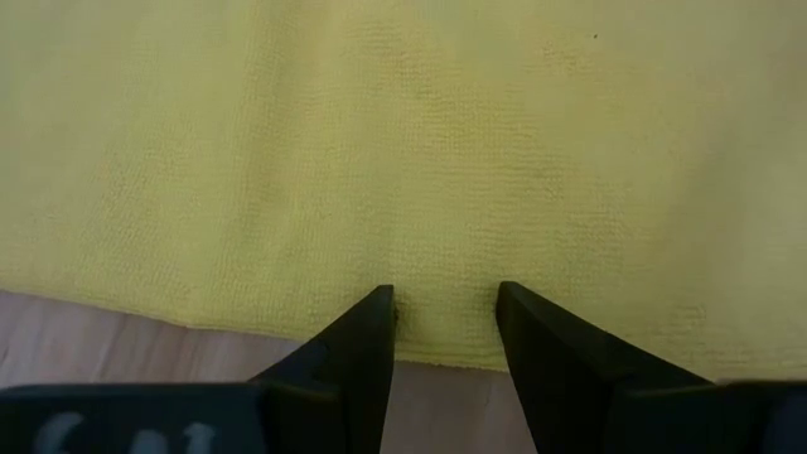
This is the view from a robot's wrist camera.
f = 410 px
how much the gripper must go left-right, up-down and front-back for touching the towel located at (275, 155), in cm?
left 4.9, up 3.5, forward 2.5

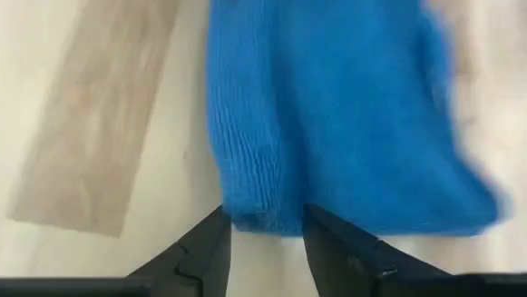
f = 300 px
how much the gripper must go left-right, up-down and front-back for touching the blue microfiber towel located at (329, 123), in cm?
right 3.1, up 2.7, forward 3.3

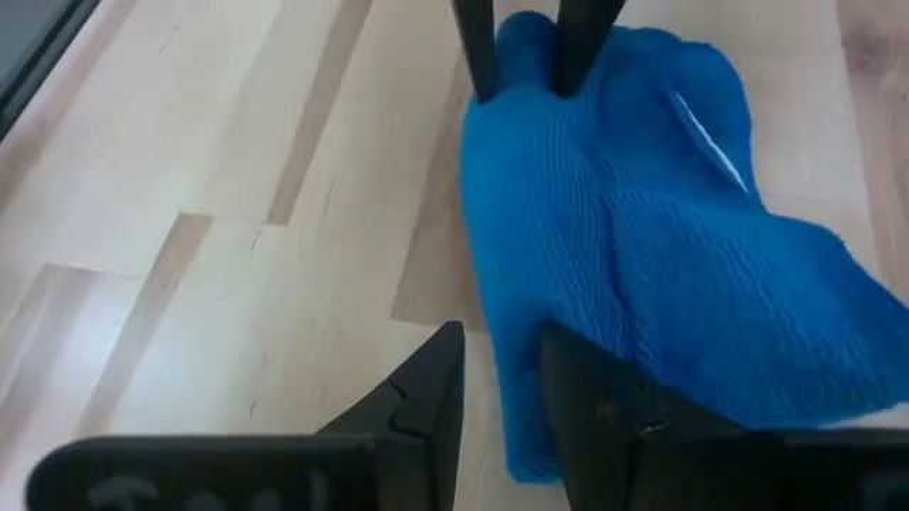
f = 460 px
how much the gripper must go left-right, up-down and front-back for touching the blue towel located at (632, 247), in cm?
right 3.8, up 1.5, forward 2.0

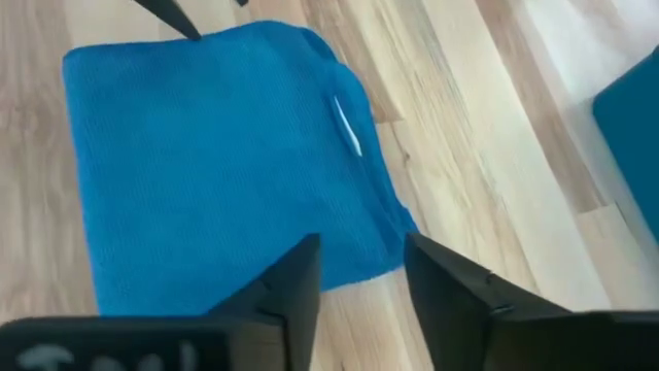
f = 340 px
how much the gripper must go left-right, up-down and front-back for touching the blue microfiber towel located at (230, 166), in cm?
left 5.9, up 0.7, forward 6.3

